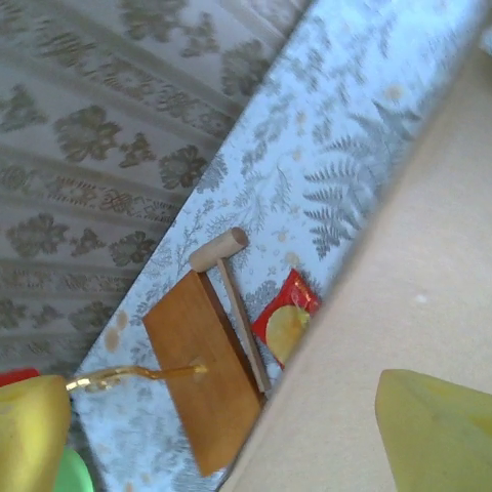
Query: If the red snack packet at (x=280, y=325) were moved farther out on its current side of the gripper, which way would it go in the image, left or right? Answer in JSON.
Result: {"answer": "right"}
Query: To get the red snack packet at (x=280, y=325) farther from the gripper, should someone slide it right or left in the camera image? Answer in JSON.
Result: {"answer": "right"}
